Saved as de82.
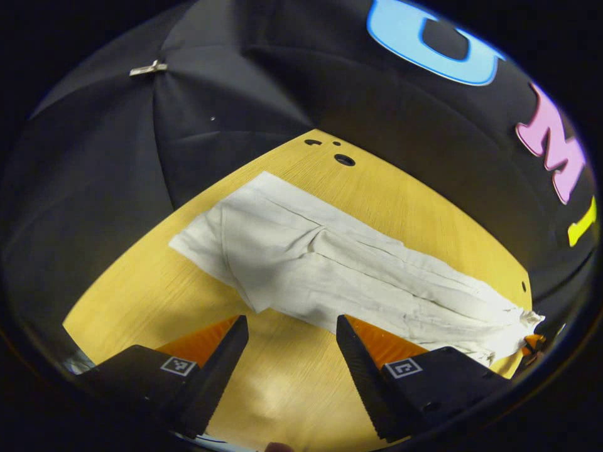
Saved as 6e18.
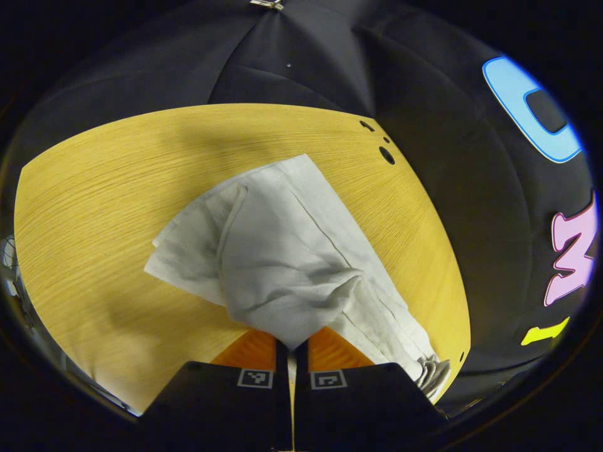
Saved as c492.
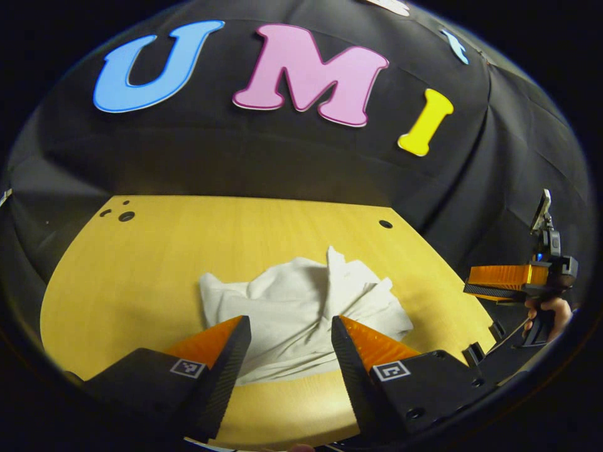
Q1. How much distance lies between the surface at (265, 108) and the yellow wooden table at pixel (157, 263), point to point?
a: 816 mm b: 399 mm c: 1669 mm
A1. b: 399 mm

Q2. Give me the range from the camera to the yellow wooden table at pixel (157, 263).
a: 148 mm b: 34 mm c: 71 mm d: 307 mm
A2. d: 307 mm

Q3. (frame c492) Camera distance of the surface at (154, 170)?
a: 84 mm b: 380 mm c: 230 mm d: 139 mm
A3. b: 380 mm

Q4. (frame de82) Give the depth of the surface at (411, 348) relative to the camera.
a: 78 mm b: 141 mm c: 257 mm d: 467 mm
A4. a: 78 mm

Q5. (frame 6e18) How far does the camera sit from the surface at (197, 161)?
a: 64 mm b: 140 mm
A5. b: 140 mm

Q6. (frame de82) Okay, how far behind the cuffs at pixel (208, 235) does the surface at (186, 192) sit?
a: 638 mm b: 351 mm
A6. b: 351 mm

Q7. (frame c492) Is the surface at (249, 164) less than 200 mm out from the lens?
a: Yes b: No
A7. b: No

